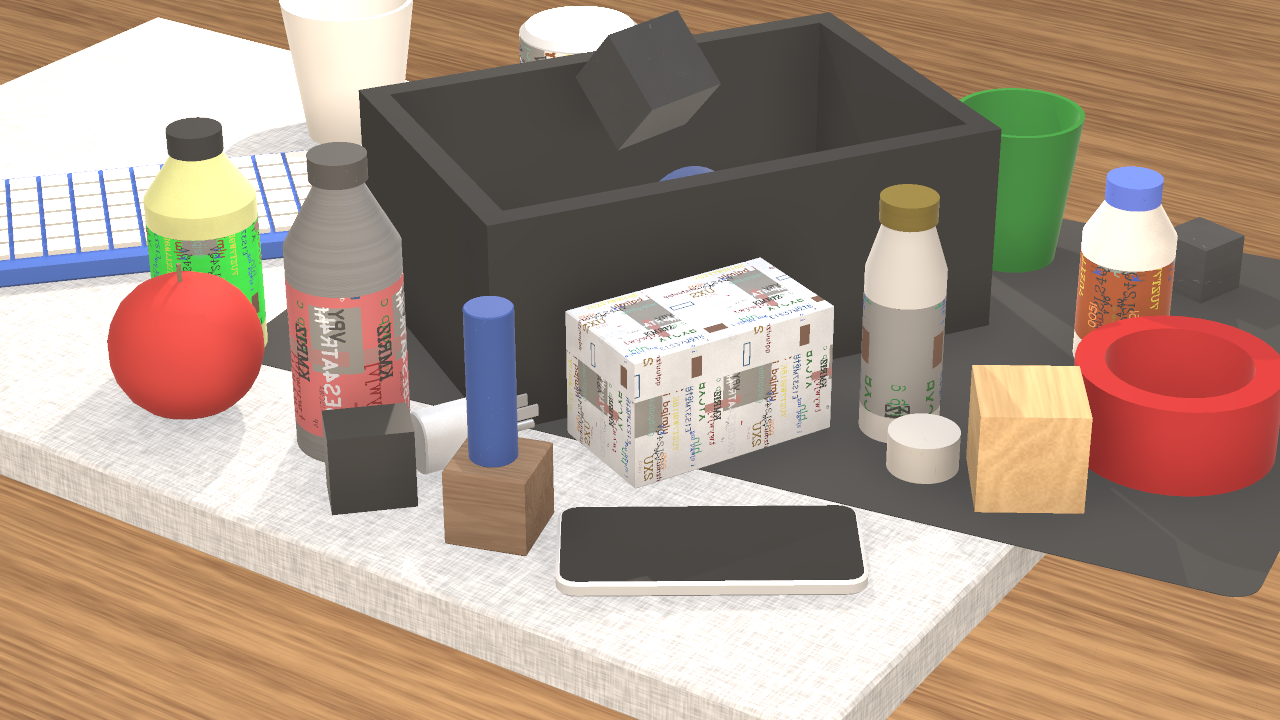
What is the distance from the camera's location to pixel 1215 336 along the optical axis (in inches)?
53.44

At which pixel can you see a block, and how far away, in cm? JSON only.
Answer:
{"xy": [370, 458], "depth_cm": 128.4}

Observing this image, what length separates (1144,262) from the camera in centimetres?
138.7

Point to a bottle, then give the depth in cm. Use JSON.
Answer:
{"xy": [1126, 254], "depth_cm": 138.6}

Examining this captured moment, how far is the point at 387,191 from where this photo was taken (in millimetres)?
1458

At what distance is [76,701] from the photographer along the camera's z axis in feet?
7.677

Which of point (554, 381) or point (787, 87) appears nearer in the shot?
point (554, 381)

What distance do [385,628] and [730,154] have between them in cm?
98.7

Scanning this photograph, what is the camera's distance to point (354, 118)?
1689 mm

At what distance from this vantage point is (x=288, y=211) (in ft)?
5.161

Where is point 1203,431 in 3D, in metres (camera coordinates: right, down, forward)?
(0.279, 0.035, 1.289)

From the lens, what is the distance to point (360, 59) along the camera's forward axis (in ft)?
5.462

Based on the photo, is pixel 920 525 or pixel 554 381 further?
pixel 554 381

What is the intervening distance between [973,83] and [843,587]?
249.4 centimetres

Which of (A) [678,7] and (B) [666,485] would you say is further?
(A) [678,7]

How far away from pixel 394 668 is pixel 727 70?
0.989 metres

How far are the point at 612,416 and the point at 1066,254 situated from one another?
1.218ft

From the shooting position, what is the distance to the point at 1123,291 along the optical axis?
139.6 centimetres

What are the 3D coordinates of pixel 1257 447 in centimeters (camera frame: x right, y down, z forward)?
(31.0, 4.4, 130.8)
